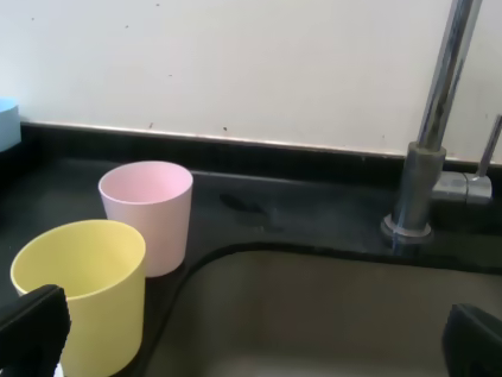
Sweeping a sheet leftward across the whole view, which ends up covered last: the tap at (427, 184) or the pink cup at (145, 187)?
The pink cup
Which direction, right or left, in the image should the pink cup at (145, 187) be carried to place it onto the tap?
Right
Trimming the image from the bottom edge upward, which of the yellow cup at (84, 257) or the pink cup at (145, 187) stays visible longer?
The pink cup
If someone viewed this photo upside down, would the yellow cup at (84, 257) look lower than the tap to them?
No
